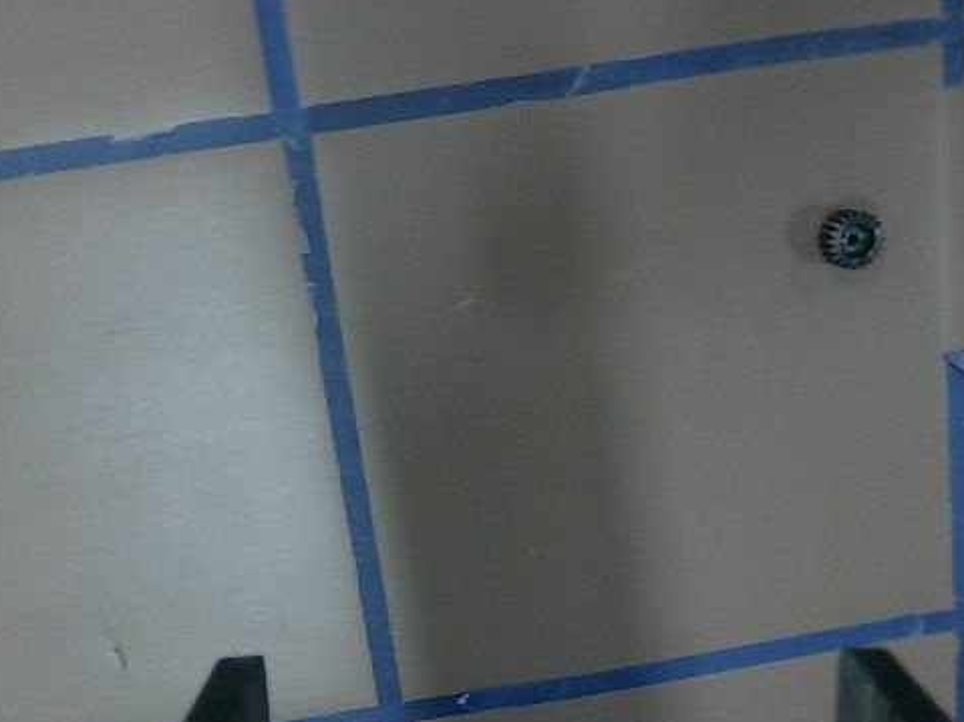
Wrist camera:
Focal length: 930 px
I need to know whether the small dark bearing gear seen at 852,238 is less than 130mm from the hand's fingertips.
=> no
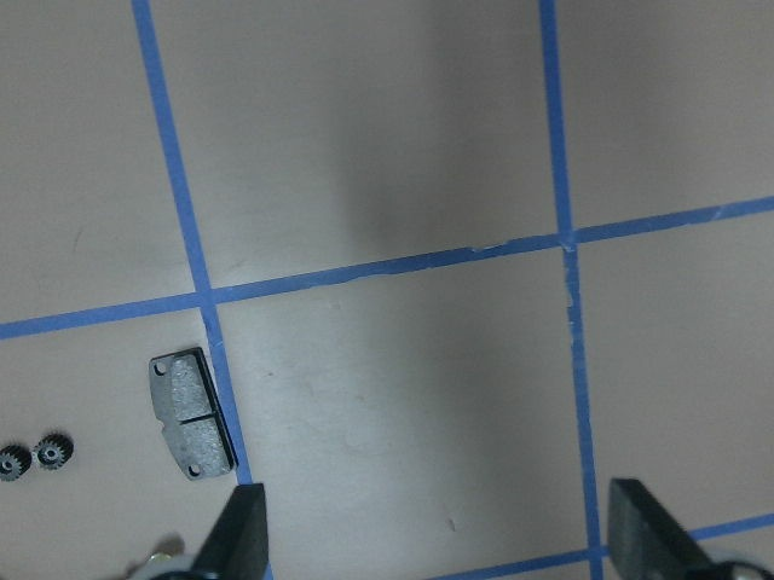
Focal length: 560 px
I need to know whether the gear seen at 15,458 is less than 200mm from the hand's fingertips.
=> no
